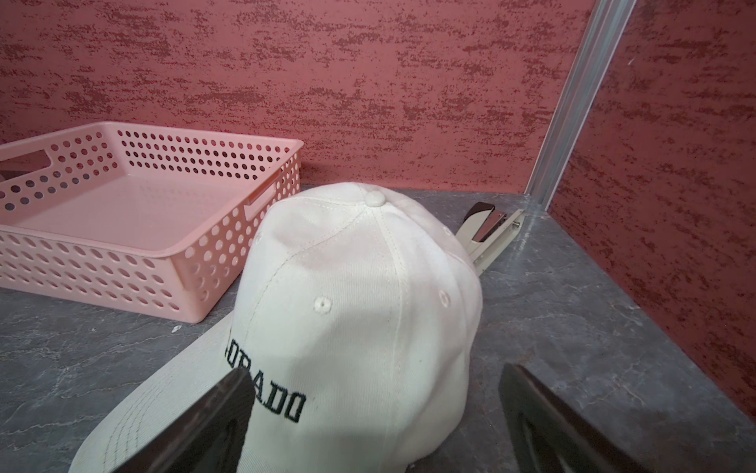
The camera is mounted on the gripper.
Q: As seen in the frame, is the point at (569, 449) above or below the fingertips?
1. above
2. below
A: 2
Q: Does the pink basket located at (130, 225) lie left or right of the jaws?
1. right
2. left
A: 2
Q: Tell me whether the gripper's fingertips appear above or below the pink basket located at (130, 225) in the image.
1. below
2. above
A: 1
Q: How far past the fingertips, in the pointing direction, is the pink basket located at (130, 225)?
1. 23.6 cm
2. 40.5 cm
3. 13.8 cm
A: 1
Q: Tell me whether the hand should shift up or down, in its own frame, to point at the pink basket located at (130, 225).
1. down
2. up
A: 1
